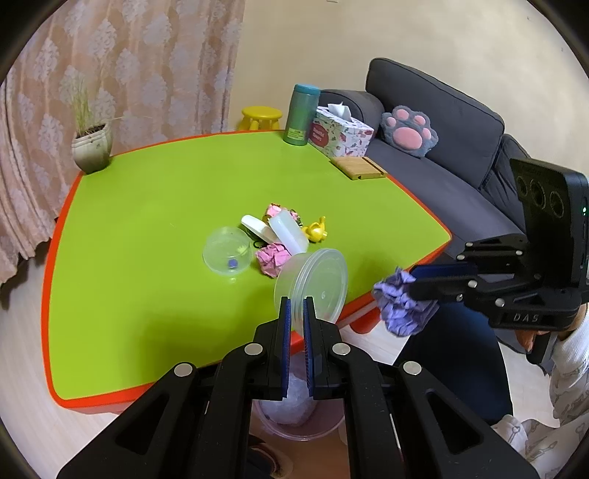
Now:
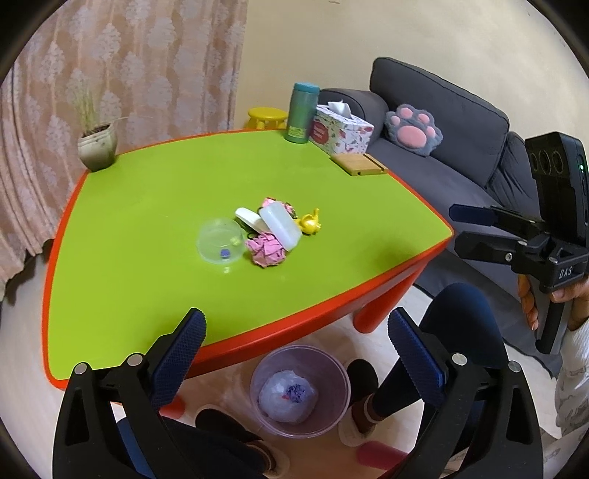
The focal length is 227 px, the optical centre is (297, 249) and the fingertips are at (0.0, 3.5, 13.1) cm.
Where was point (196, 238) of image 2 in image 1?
[202, 247]
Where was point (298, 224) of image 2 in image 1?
[305, 232]
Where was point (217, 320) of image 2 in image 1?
[227, 333]
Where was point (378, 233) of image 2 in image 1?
[382, 239]
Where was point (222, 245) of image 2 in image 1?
[230, 255]
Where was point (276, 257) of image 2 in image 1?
[286, 268]
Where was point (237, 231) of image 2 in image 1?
[245, 240]
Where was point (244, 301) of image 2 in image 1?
[254, 313]
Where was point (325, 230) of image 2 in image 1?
[331, 238]
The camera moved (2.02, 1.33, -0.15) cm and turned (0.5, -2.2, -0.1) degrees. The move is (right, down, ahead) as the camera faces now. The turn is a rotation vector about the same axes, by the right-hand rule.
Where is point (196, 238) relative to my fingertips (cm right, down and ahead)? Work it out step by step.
Match in image 1: (202, 247)
Lens distortion: too large to triangulate
Depth by eye ≈ 26.7 cm
Right of the camera ≈ -12.8 cm
Down from the camera ≈ -1.5 cm
Offset = (right, down, depth) - fingertips = (-12.8, -1.5, 26.7) - (0.0, 3.5, 13.1) = (-12.8, -5.0, 13.6) cm
Between the fingers? no
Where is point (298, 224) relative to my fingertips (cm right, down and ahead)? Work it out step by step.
Match in image 1: (305, 232)
Lens distortion: small
With the camera's turn undone = (305, 232) rotated by (-0.5, 2.2, 0.1) degrees = (314, 234)
Shift in x = 314 - 298 = 16 px
Pixels from centre = 314 - 297 = 17 px
Depth = (focal length × move right - pixels from centre × move ahead) / shift = (227 × 2.02 - 17 × (-0.15)) / 16 = (458.54 - (-2.55)) / 16 = 461.09 / 16 = 28.8 cm
Right of the camera = (x - centre x) × depth / focal length = (298 - 297) × 28.8 / 227 = 0.1 cm
Down from the camera = (y - centre y) × depth / focal length = (224 - 249) × 28.8 / 227 = -3.2 cm
Offset = (right, down, depth) - fingertips = (0.1, -3.2, 28.8) - (0.0, 3.5, 13.1) = (0.1, -6.7, 15.7) cm
Between the fingers? no
